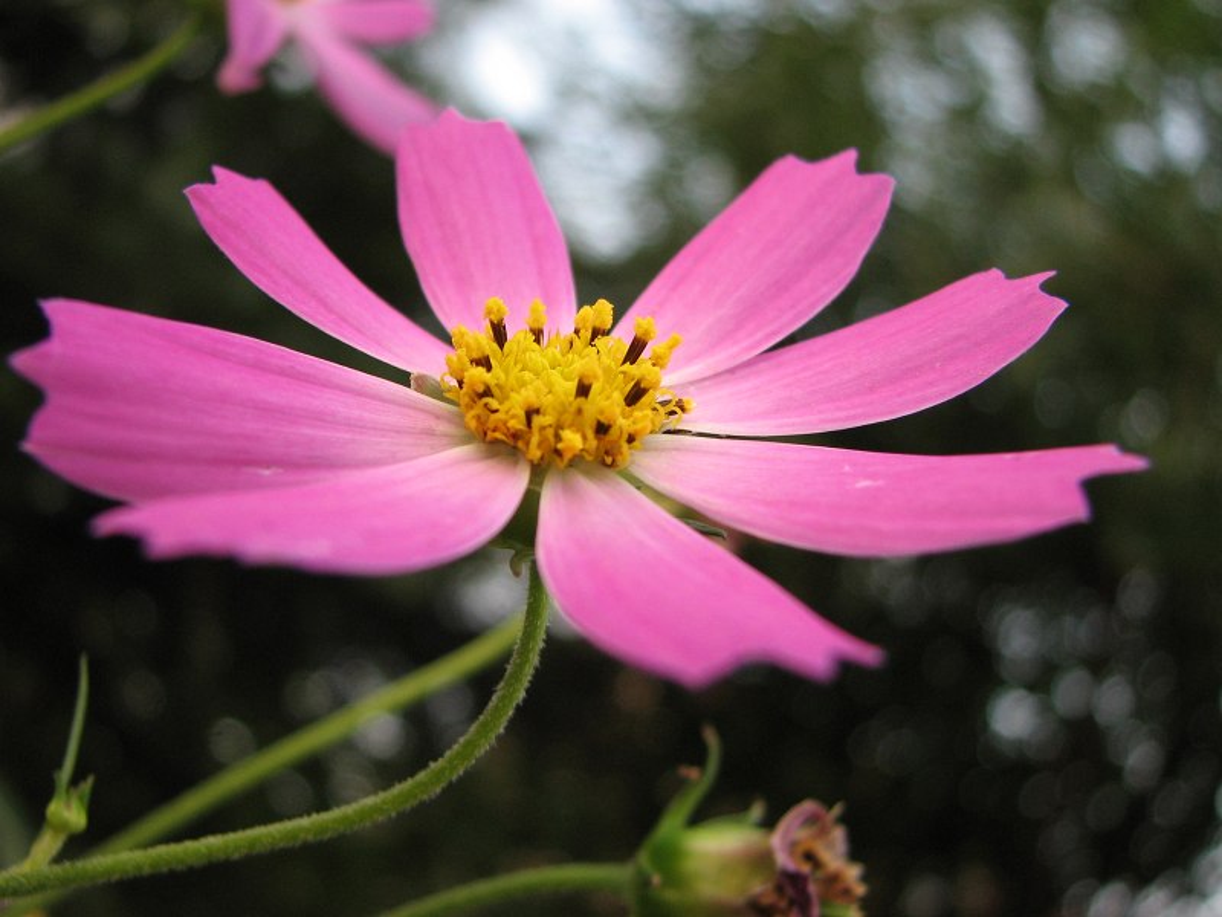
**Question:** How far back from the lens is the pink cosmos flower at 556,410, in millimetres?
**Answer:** It's about 133 mm away.

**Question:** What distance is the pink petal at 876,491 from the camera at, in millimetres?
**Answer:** Somewhere near 117 mm.

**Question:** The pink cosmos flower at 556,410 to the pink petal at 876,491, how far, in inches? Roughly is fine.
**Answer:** Roughly 1 in.

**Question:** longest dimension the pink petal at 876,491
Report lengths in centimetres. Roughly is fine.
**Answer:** That's around 3 cm.

